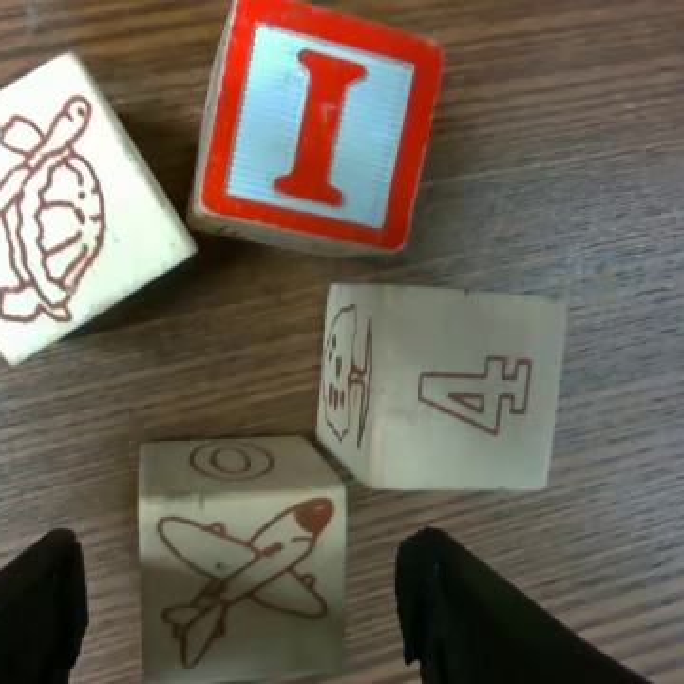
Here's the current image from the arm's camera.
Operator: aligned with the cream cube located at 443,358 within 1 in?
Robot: no
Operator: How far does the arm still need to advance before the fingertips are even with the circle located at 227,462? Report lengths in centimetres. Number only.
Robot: 1.4
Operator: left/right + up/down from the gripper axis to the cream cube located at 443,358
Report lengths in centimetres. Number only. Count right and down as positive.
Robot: (2.9, -3.1)
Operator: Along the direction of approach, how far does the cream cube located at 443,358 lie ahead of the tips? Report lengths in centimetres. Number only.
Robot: 0.9
